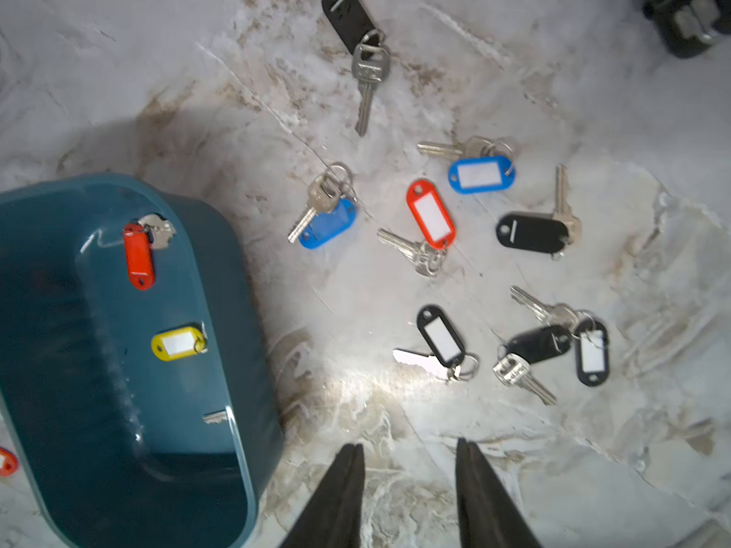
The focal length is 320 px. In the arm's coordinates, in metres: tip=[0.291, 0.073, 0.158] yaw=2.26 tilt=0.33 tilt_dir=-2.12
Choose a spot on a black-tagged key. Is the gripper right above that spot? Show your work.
Black-tagged key: pixel (434, 325)
Where the gripper would land: (435, 322)
Gap right in the picture ≈ -0.001 m
Gap up in the picture ≈ -0.002 m
Picture right, in the arm's axes = (cos(yaw), sin(yaw)) = (cos(2.26), sin(2.26)) = (-0.636, 0.772)
Picture up, in the arm's axes = (-sin(yaw), cos(yaw)) = (-0.772, -0.636)
Move = gap right · picture right + gap up · picture up = -0.001 · (-0.636, 0.772) + (-0.002) · (-0.772, -0.636) = (0.002, 0.001) m
Target = tip + move = (0.291, 0.073) + (0.002, 0.001) = (0.293, 0.074) m
Length of the move = √(0.002² + 0.001²) = 0.002 m
Lined up (within 0.02 m)? 0.002 < 0.02, so yes
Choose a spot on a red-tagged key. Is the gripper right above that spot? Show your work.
Red-tagged key: pixel (428, 209)
Where the gripper would land: (435, 322)
Gap right in the picture ≈ -0.006 m
Gap up in the picture ≈ 0.076 m
Picture right, in the arm's axes = (cos(yaw), sin(yaw)) = (cos(2.26), sin(2.26)) = (-0.636, 0.772)
Picture up, in the arm's axes = (-sin(yaw), cos(yaw)) = (-0.772, -0.636)
Move = gap right · picture right + gap up · picture up = -0.006 · (-0.636, 0.772) + 0.076 · (-0.772, -0.636) = (-0.055, -0.053) m
Target = tip + move = (0.291, 0.073) + (-0.055, -0.053) = (0.236, 0.020) m
Length of the move = √((-0.055)² + (-0.053)²) = 0.076 m
Lined up (within 0.02 m)? 0.076 ≥ 0.02, so no
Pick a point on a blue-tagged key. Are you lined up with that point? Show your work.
Blue-tagged key: pixel (475, 174)
Where the gripper would land: (435, 322)
Gap right in the picture ≈ 0.025 m
Gap up in the picture ≈ 0.097 m
Picture right, in the arm's axes = (cos(yaw), sin(yaw)) = (cos(2.26), sin(2.26)) = (-0.636, 0.772)
Picture up, in the arm's axes = (-sin(yaw), cos(yaw)) = (-0.772, -0.636)
Move = gap right · picture right + gap up · picture up = 0.025 · (-0.636, 0.772) + 0.097 · (-0.772, -0.636) = (-0.091, -0.042) m
Target = tip + move = (0.291, 0.073) + (-0.091, -0.042) = (0.200, 0.031) m
Length of the move = √((-0.091)² + (-0.042)²) = 0.100 m
Lined up (within 0.02 m)? 0.100 ≥ 0.02, so no
